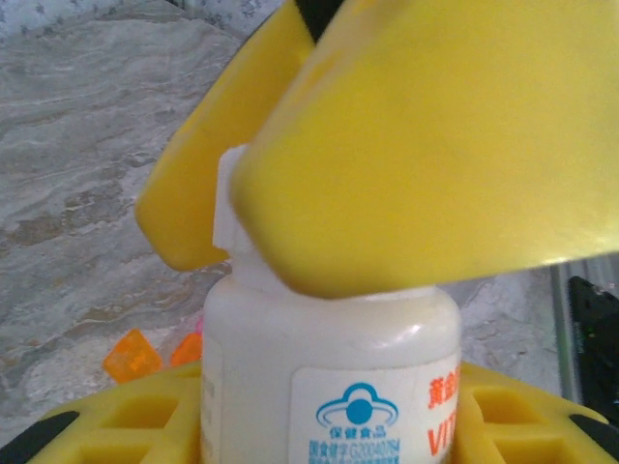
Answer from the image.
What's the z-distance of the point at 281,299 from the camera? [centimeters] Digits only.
5.3
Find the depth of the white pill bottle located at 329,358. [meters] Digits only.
0.050
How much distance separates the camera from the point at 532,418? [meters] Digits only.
0.063
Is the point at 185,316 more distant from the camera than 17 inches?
nope
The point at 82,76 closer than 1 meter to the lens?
yep
